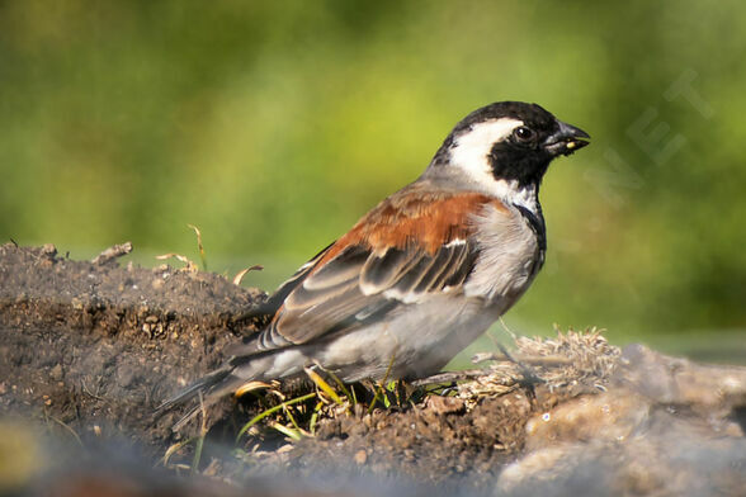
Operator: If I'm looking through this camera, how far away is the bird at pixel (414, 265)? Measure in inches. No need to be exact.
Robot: 18 in
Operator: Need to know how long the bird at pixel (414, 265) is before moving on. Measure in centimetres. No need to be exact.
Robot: 14 cm
